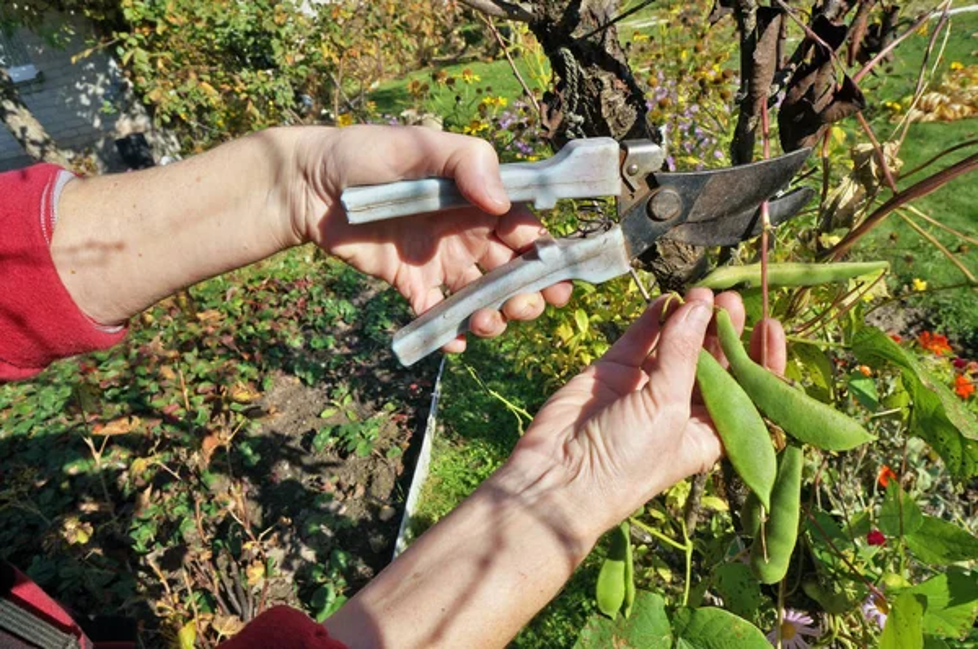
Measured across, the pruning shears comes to 6.4 cm.
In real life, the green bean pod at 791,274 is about 7.6 cm long.
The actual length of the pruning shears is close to 20.2 cm.
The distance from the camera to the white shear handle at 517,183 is 35.0 cm.
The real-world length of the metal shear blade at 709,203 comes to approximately 8.7 cm.
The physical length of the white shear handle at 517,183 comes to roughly 12.3 cm.
